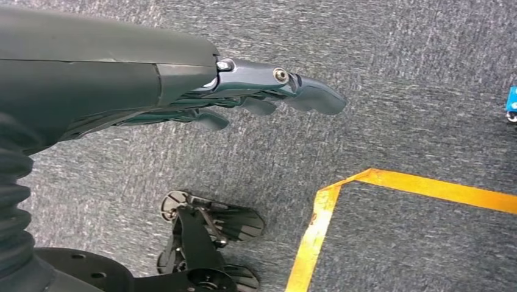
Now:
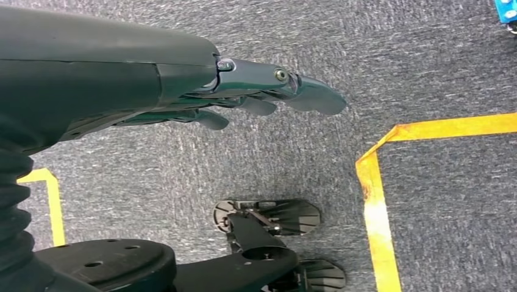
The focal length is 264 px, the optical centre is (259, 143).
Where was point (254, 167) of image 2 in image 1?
[223, 168]
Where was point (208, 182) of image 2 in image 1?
[171, 168]
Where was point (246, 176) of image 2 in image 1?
[211, 174]
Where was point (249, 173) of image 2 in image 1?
[215, 171]
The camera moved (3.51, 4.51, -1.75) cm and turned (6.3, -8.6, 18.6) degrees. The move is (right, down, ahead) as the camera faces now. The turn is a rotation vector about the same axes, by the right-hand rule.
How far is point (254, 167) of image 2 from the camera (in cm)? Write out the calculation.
Match in image 1: (223, 168)
Lens distortion: small
With the camera's turn undone = (223, 168) rotated by (-6.3, 8.6, -18.6) degrees = (277, 201)
Shift in y = 201 − 167 = 34 px
Pixels from centre = 201 − 143 = 58 px
Depth = (focal length × move down − pixels from centre × move ahead) ÷ shift = (264 × 4.51 − 58 × (-1.75)) ÷ 34 = (1190.64 − (-101.5)) ÷ 34 = 1292.14 ÷ 34 = 38.0 cm
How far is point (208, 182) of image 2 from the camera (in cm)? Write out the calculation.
Match in image 1: (171, 168)
Lens distortion: small
With the camera's turn undone = (171, 168) rotated by (-6.3, 8.6, -18.6) degrees = (228, 216)
Shift in y = 216 − 182 = 34 px
Pixels from centre = 216 − 143 = 73 px
Depth = (focal length × move down − pixels from centre × move ahead) ÷ shift = (264 × 4.51 − 73 × (-1.75)) ÷ 34 = (1190.64 − (-127.75)) ÷ 34 = 1318.39 ÷ 34 = 38.8 cm
